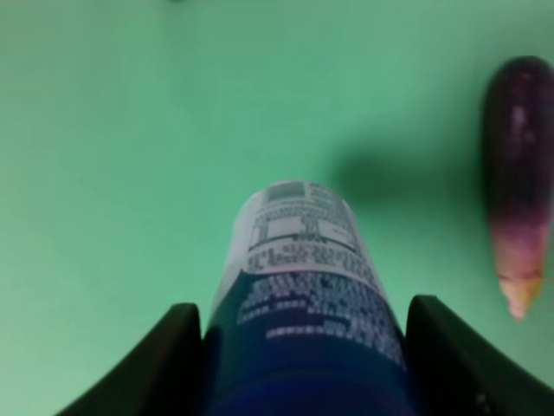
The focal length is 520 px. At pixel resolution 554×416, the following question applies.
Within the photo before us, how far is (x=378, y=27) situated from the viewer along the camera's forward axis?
33.2cm

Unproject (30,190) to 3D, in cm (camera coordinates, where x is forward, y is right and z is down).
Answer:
(32.3, -14.9, -0.9)

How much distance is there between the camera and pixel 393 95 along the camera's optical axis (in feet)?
1.112

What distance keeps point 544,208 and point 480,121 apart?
2.67 inches

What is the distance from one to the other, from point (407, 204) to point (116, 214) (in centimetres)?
18.9

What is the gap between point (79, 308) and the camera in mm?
336

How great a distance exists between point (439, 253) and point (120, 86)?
233 millimetres

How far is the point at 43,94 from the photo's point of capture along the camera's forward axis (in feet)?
1.043

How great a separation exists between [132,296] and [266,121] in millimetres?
141

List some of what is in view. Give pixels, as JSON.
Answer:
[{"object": "bottle", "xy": [299, 285]}]

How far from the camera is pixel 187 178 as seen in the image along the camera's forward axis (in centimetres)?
33.3

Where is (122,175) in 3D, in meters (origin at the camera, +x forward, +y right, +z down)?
(0.328, -0.095, -0.018)

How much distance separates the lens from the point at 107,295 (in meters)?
0.337

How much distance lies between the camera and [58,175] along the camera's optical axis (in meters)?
0.324

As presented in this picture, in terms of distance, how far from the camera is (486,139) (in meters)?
0.345
